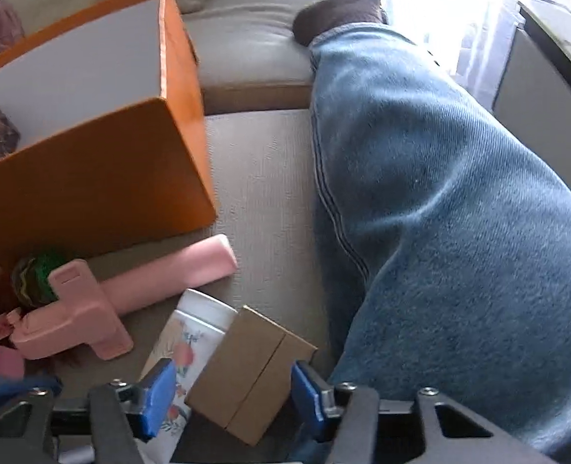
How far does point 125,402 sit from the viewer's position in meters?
0.086

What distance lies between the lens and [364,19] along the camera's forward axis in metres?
0.353

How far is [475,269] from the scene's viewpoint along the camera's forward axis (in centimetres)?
12.8

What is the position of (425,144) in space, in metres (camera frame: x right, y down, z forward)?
(0.070, -0.045, 0.174)

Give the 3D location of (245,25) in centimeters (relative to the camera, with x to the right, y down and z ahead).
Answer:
(-4.2, -26.3, 41.8)

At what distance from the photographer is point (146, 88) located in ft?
1.199

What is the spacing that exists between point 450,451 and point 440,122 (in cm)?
15.7

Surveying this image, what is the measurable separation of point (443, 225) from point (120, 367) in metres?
0.216

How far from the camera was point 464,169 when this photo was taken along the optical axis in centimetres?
15.3

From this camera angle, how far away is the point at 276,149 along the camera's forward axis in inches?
12.34

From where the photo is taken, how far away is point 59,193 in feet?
0.659

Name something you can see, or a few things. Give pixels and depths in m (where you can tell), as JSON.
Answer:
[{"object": "small brown cardboard box", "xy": [249, 375]}, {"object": "orange box", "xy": [83, 184], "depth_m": 0.202}]

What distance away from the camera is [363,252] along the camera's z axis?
194 mm

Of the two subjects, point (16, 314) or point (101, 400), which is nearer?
point (101, 400)

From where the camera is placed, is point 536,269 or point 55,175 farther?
point 55,175

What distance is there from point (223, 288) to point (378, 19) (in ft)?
1.145

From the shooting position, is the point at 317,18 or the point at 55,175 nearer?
the point at 55,175

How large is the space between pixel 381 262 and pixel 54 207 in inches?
7.91
